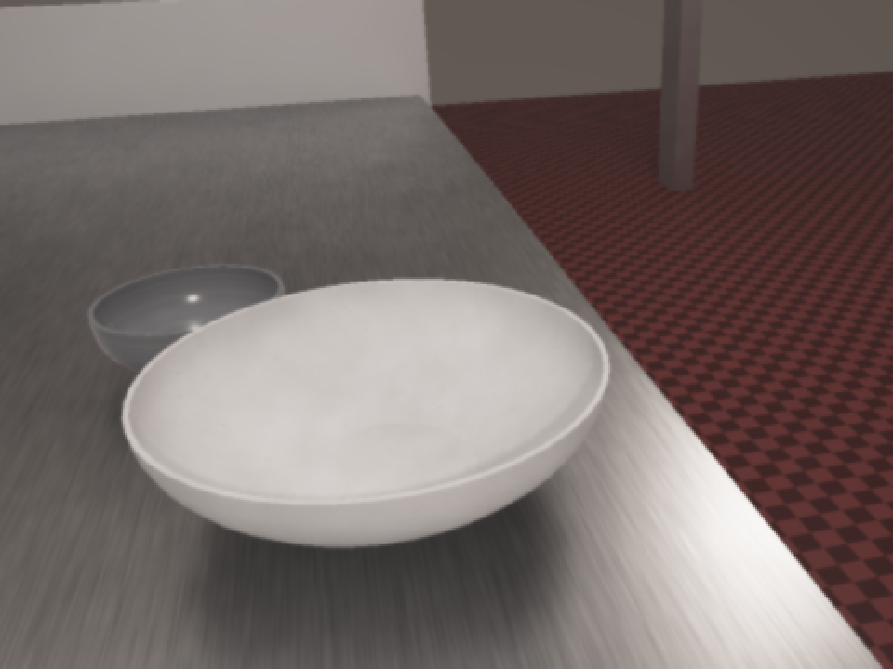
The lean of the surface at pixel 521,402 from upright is 57 degrees.
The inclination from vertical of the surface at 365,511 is 7 degrees.
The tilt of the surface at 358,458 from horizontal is 0 degrees.
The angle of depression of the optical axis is 25 degrees.
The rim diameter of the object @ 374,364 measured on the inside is 17 cm.
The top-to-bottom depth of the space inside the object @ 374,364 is 5 cm.
